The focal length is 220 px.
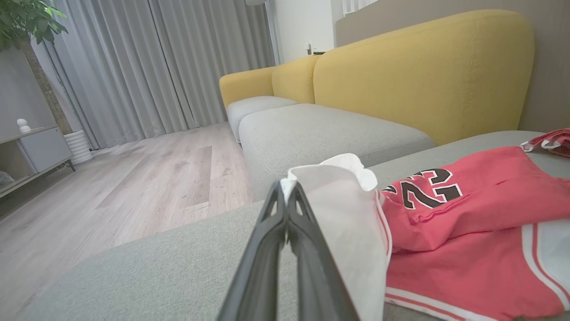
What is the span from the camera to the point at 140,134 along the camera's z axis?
3215mm

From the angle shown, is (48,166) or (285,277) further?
(48,166)

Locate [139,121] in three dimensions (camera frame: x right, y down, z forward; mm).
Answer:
(-2145, -708, 3157)

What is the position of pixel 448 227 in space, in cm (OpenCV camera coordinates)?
(15.9, 5.6, 20.6)

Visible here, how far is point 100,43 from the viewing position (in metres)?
2.712

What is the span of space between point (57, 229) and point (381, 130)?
1.705 m

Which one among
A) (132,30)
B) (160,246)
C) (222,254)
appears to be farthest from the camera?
(132,30)

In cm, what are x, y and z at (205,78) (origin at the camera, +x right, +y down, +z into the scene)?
(-117.7, -136.0, 319.6)

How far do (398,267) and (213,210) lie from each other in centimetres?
101.4

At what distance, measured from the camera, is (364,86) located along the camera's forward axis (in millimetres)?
1021

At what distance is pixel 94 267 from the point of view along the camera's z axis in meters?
0.305

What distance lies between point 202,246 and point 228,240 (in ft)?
0.120

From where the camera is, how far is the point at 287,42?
2672mm

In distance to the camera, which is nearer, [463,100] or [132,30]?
[463,100]

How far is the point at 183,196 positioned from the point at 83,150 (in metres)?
2.136

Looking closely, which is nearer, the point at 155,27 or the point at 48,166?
the point at 48,166

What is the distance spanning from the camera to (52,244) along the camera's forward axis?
3.344 ft

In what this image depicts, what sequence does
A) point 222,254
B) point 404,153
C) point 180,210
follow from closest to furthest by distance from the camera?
point 222,254 < point 404,153 < point 180,210

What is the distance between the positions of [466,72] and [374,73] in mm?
383

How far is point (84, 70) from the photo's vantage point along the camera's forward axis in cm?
275.2

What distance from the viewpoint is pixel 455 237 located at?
0.204m

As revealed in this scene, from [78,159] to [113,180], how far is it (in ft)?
3.848

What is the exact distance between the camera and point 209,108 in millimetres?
3349
